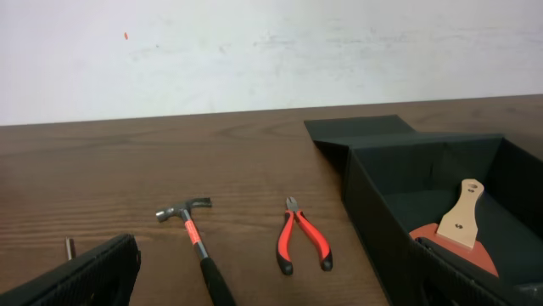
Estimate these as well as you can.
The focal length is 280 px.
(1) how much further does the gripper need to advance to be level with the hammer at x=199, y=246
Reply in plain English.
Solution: Something like 148 mm.
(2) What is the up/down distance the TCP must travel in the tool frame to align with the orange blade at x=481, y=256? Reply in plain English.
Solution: Just 131 mm down.
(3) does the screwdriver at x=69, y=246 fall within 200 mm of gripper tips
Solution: No
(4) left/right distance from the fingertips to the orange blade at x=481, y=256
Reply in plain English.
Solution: Close to 199 mm right.
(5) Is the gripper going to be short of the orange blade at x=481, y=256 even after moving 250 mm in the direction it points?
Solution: No
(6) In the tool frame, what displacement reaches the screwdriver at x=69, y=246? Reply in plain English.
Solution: Move the gripper 227 mm left, 155 mm down and 156 mm forward.
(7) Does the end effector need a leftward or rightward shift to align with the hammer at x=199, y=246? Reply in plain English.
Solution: Left, as far as I can tell.
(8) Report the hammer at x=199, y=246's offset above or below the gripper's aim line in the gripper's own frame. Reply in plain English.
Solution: In the gripper's frame, the vertical correction needed to align with the hammer at x=199, y=246 is 145 mm down.
